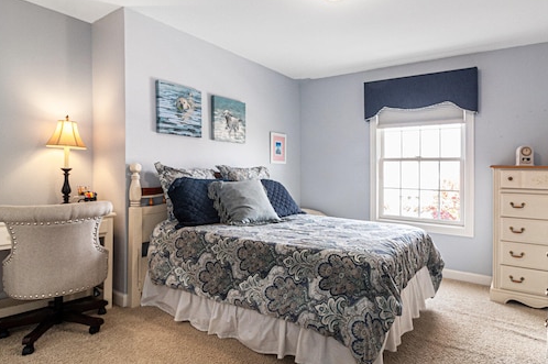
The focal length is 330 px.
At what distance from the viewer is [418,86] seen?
12.1 ft

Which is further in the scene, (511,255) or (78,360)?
(511,255)

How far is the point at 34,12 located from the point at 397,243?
341 cm

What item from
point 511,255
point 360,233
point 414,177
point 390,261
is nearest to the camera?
point 390,261

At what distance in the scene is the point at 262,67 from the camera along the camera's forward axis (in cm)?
422

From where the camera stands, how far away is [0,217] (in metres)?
2.12

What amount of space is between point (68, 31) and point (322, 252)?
9.76ft

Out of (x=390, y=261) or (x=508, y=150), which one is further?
(x=508, y=150)

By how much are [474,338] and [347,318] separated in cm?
123

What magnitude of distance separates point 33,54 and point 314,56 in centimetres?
262

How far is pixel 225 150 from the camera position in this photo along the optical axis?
12.3 ft

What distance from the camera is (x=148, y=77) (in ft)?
10.1

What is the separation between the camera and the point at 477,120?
3403mm

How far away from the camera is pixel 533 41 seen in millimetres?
3029

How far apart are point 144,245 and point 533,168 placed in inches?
135

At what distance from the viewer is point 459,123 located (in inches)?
139

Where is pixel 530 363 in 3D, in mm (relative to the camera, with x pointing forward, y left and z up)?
(1914, -1564, -1104)

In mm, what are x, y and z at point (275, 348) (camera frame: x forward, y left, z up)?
(2101, -18, -1037)

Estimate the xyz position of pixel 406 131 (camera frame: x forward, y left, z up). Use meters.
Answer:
(3.96, -1.64, 0.62)

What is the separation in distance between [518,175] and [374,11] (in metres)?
1.90

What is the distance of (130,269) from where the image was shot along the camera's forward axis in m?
2.92

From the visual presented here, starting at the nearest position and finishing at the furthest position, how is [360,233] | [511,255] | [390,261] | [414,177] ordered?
[390,261] → [360,233] → [511,255] → [414,177]
